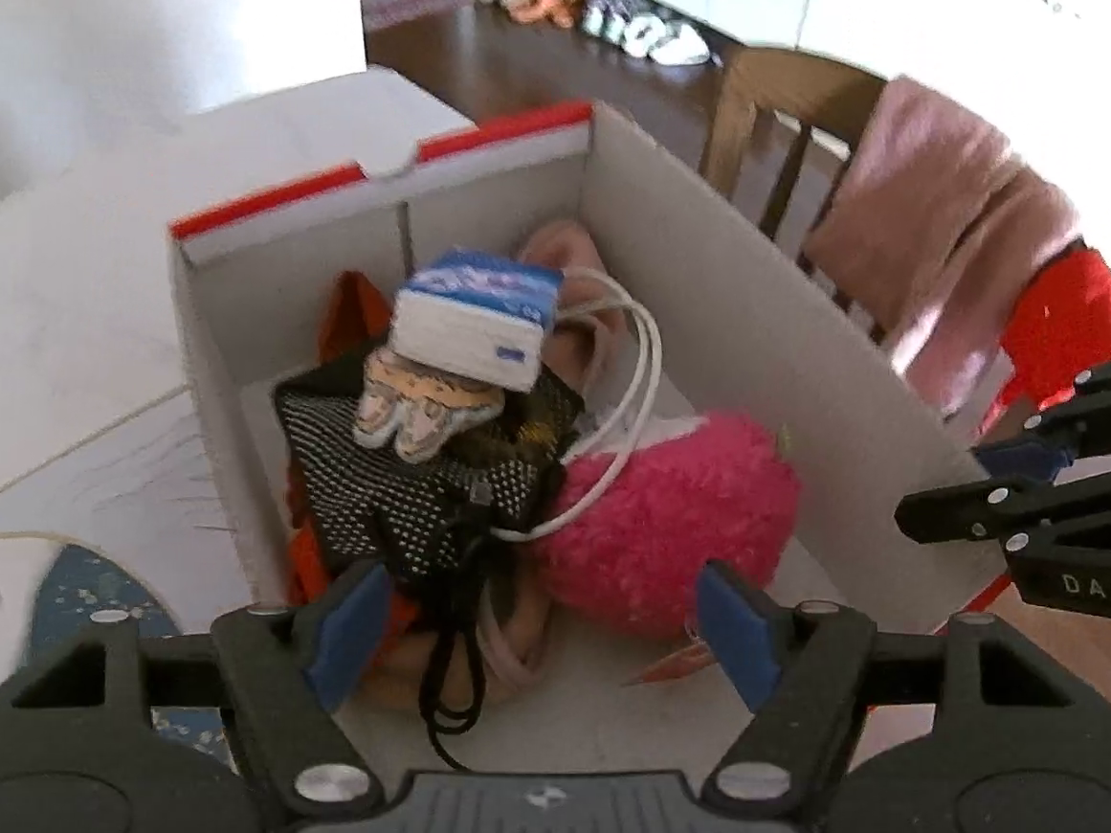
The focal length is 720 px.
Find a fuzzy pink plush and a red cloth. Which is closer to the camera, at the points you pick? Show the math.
Fuzzy pink plush: pixel (692, 499), depth ≈ 21.8 cm
Red cloth: pixel (1069, 322), depth ≈ 43.3 cm
Compare the depths: 21.8 < 43.3
Closer to the camera: fuzzy pink plush
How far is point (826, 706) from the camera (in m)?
0.071
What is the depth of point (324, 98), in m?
0.520
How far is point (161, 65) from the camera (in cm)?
100.9
